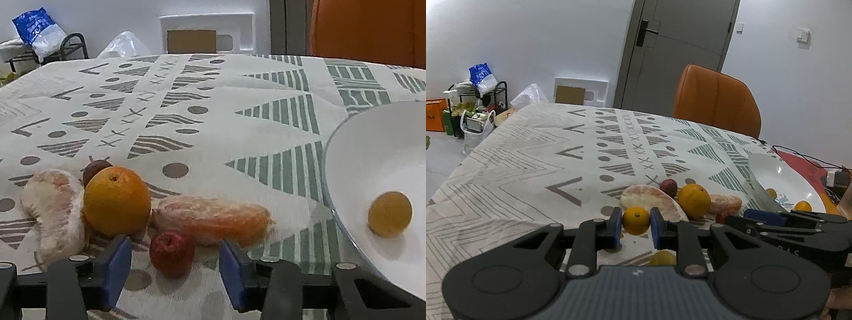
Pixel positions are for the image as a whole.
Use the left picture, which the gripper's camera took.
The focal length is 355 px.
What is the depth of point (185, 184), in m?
0.243
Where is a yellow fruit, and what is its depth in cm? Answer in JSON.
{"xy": [390, 214], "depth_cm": 16.9}
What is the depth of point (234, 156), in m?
0.260
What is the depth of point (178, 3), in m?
1.604
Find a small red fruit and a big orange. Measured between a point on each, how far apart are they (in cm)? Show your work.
Small red fruit: at (172, 252), depth ~ 17.6 cm
Big orange: at (117, 201), depth ~ 19.9 cm
Gap across the image ~ 3.9 cm
Depth gap = 19.9 - 17.6 = 2.3 cm
Total distance = sqrt(gap across the image**2 + depth gap**2) = sqrt(3.9**2 + 2.3**2) = 4.5 cm
